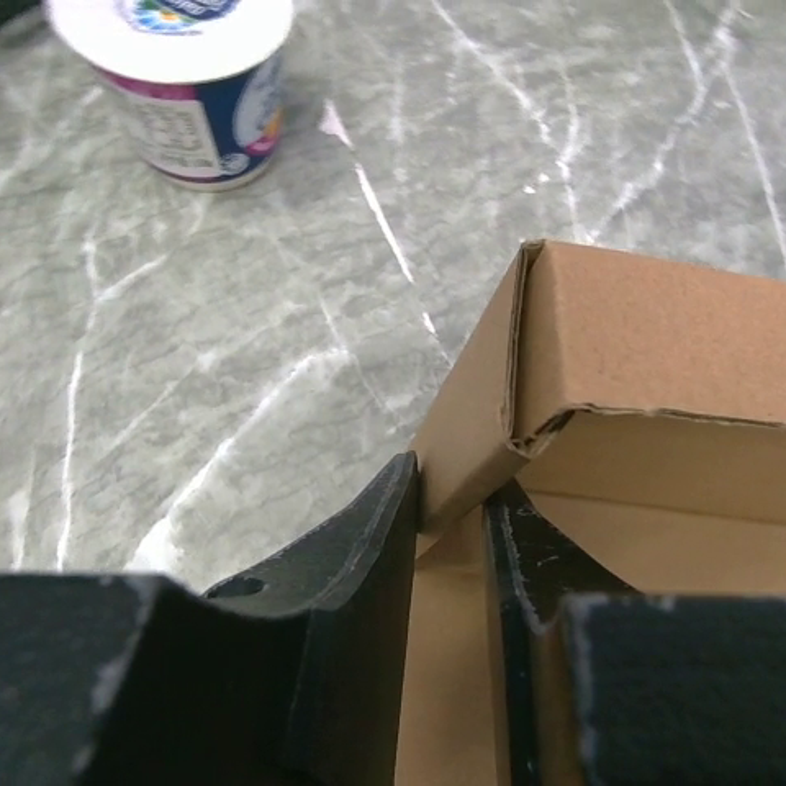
Stitching this image onto the left end of a panorama, would the box @ x=736, y=369 sit nearer the stitch line than the far edge? -> yes
Which side should I shove the box @ x=736, y=369 from, left or right, so it slides out of the frame across the more distant side edge? -> right
Would it be wrong to say the yogurt cup @ x=187, y=66 is in the left half of the picture? -> no
